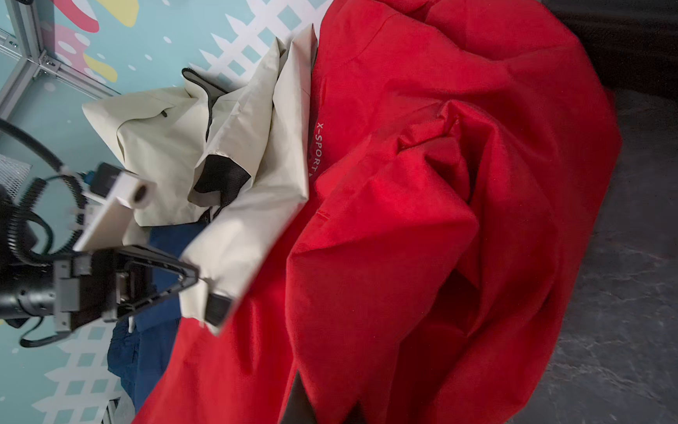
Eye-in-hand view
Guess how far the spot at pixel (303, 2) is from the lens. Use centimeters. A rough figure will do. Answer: 39 cm
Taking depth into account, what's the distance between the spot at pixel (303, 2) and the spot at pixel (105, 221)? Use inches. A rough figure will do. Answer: 15 in
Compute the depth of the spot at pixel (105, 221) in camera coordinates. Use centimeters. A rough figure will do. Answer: 24 cm
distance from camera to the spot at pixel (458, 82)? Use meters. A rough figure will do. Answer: 0.18 m
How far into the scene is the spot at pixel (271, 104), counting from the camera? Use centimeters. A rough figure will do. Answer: 33 cm
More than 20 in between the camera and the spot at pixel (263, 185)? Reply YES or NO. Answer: NO
